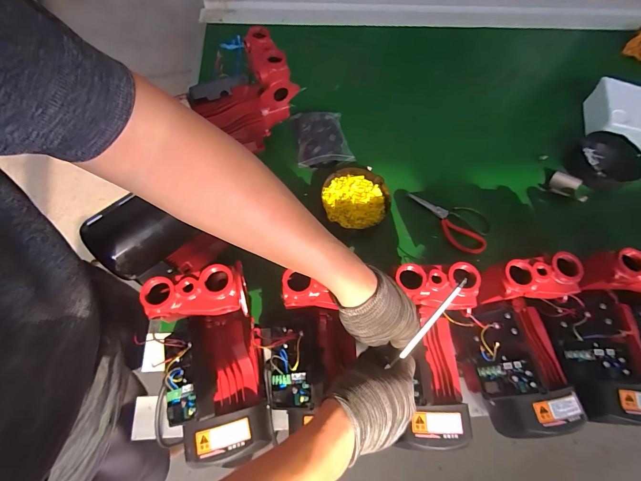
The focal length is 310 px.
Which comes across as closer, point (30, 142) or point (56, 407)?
point (30, 142)

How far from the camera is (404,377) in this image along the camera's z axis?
34.9 centimetres

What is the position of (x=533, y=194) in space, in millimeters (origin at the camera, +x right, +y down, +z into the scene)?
(483, -104, 705)

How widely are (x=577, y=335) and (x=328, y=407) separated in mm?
429

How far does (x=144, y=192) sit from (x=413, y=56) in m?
0.85

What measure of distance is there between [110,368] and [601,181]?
995mm

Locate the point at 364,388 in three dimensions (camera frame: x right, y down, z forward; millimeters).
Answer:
(47, 157, 330)

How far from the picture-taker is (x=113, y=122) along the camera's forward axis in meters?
0.23

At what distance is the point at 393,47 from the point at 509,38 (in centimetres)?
32.0

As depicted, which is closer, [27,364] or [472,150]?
[27,364]

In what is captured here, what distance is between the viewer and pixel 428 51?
0.87 meters

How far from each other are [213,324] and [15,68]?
35.6cm

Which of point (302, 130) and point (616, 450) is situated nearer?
point (302, 130)

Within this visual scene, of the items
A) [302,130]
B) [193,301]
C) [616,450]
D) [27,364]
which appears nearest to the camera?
[27,364]

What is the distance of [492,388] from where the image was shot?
0.46 metres

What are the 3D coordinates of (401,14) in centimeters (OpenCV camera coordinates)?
(24.5, -68.6, 94.6)

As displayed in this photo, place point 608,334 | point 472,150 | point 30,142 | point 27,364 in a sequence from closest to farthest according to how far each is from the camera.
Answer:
point 30,142 → point 27,364 → point 608,334 → point 472,150

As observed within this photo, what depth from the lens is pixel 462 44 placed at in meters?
0.87

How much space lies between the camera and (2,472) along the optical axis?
0.751 feet

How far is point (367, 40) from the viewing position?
91.2 centimetres

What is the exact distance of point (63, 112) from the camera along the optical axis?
211mm

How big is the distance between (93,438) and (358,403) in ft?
1.21

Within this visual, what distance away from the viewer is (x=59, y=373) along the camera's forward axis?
0.29m
